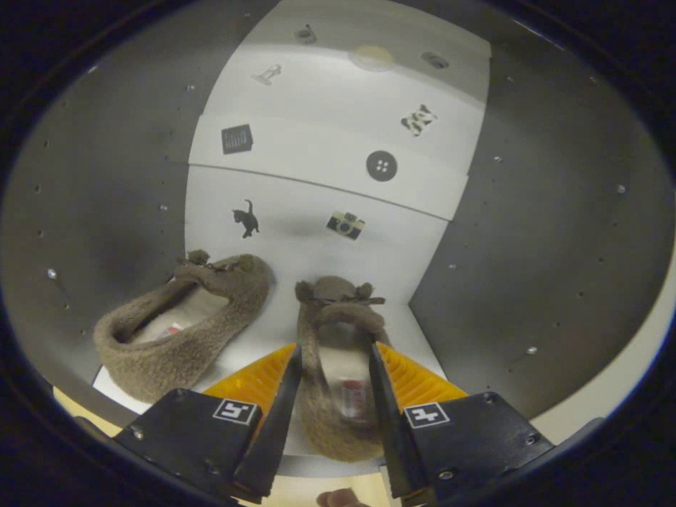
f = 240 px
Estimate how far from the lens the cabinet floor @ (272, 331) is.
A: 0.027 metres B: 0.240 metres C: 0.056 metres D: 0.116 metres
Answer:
B
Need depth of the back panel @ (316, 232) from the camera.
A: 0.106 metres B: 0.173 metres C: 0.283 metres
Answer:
C
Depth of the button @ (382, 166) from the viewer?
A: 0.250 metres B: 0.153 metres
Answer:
A
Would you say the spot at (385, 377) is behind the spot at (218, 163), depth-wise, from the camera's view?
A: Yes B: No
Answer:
B
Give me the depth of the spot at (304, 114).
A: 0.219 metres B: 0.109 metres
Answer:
A
